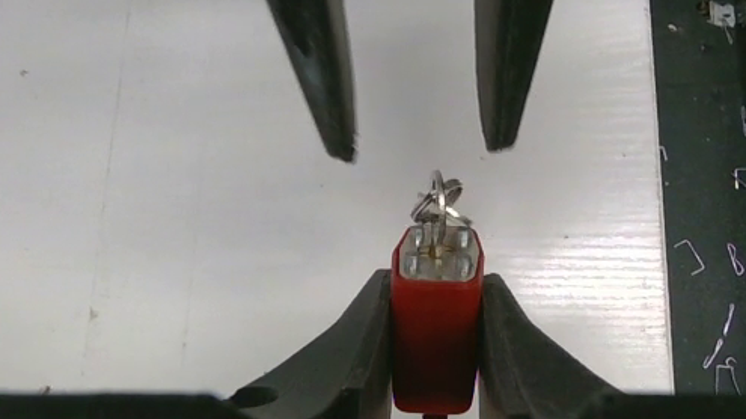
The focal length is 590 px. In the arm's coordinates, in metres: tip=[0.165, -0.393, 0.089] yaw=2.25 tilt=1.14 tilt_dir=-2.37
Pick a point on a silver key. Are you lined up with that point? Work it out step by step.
Silver key: at (437, 202)
Where the gripper would land, going straight down: (436, 283)
Offset right in the image ≈ 0.006 m
Offset up in the image ≈ 0.015 m
Image right, in the arm's axes = (cos(yaw), sin(yaw)) = (cos(2.25), sin(2.25)) = (-0.628, 0.778)
Image up, in the arm's axes = (-sin(yaw), cos(yaw)) = (-0.778, -0.628)
Move = offset right · image right + offset up · image up = 0.006 · (-0.628, 0.778) + 0.015 · (-0.778, -0.628) = (-0.015, -0.005) m
Target = tip + move = (0.165, -0.393) + (-0.015, -0.005) = (0.150, -0.398) m
Distance to move = √((-0.015)² + (-0.005)²) = 0.016 m
Lined up (within 0.02 m)? 0.016 < 0.02, so yes
